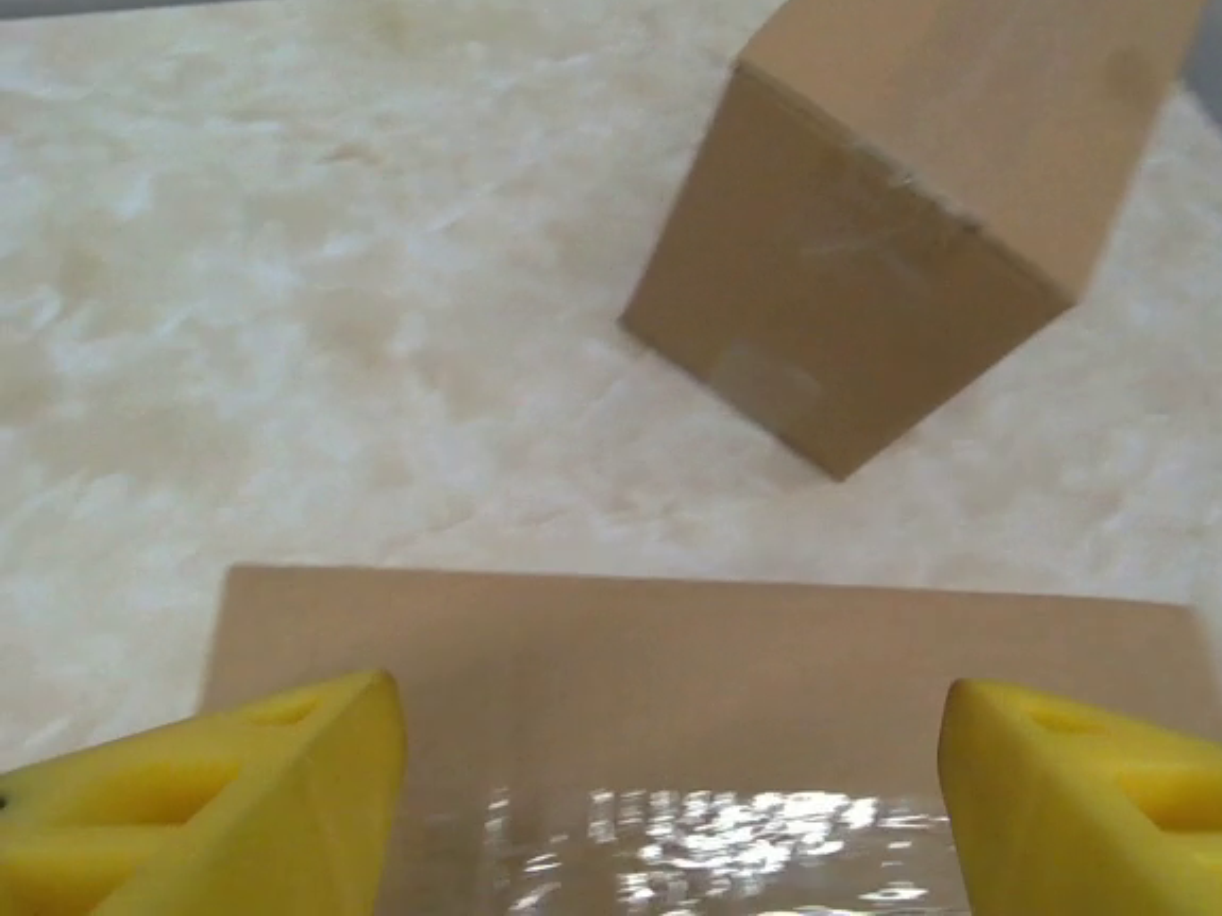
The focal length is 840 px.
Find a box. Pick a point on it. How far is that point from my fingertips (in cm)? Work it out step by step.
Where the fingertips would meet: at (673, 718), depth: about 9.4 cm
Box: at (904, 192), depth: about 26.1 cm
Forward = object depth - fingertip depth = 26.1 - 9.4 = 16.7 cm
Right of the fingertips: about 7.4 cm
Down from the fingertips: about -10.3 cm
Distance = sqrt(forward^2 + right^2 + down^2) = sqrt(16.7^2 + 7.4^2 + (-10.3)^2) = 21.0 cm
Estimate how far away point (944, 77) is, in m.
0.282
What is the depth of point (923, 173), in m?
0.260
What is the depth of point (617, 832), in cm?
16.0
